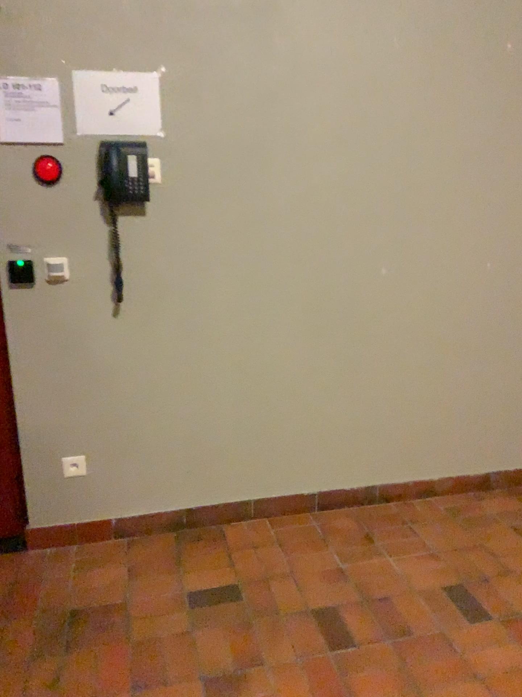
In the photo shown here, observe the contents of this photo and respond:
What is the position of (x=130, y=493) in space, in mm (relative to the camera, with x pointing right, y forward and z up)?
(-543, 2412, -637)

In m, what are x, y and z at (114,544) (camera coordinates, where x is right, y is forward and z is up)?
(-0.59, 2.34, -0.83)

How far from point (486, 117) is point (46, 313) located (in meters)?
1.94

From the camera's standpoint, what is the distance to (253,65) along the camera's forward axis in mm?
2111

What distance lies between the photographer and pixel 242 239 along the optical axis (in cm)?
226

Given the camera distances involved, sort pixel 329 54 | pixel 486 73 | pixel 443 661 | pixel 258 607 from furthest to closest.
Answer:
pixel 486 73 > pixel 329 54 > pixel 258 607 > pixel 443 661

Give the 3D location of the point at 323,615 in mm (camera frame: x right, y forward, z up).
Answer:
(218, 1969, -939)

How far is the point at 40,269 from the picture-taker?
6.84 ft

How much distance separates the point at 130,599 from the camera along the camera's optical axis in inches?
80.6

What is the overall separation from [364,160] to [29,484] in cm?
187

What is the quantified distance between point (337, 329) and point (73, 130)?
1.28 metres

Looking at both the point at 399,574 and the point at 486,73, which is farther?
the point at 486,73

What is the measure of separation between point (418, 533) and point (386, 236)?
1.26 metres

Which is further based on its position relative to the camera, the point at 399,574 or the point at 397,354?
the point at 397,354

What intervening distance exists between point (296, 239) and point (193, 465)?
1.04 metres

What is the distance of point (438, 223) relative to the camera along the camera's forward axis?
2447mm

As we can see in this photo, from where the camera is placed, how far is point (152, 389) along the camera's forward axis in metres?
2.32

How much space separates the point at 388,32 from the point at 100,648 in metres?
2.41

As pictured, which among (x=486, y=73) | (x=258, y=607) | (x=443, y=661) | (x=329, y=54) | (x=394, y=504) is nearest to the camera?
(x=443, y=661)

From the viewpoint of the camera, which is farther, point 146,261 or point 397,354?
point 397,354

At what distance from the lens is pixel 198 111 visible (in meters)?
2.11

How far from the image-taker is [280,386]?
2.46m

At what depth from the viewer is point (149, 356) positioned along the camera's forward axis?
2291mm
